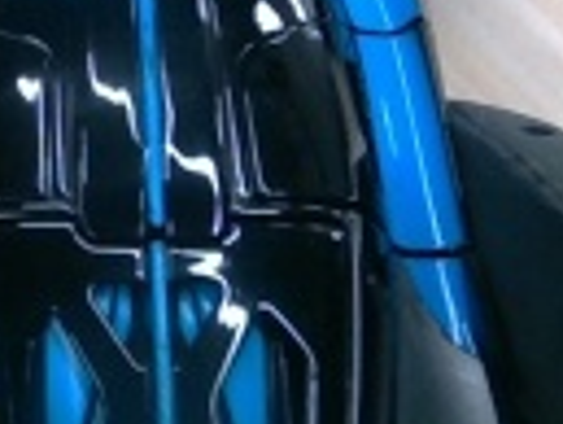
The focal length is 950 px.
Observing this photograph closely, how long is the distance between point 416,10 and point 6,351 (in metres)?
0.049

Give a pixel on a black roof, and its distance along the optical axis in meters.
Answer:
(150, 177), 0.076 meters

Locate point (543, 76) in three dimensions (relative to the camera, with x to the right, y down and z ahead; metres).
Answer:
(0.049, -0.027, 0.200)

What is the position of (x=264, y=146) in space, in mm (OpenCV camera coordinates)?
(-2, -5, 80)

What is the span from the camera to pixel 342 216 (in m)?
0.082

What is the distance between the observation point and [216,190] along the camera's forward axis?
77 mm

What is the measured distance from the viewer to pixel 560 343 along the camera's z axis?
0.081 meters

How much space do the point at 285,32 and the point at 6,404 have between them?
0.039 m

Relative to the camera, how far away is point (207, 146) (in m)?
0.078

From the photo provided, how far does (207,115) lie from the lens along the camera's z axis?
79 millimetres

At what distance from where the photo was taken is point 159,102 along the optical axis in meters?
0.078

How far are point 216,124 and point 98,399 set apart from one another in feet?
0.078

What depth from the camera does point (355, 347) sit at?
0.080m

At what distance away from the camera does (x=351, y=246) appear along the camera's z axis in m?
0.081

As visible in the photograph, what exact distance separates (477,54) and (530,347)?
4.98 inches
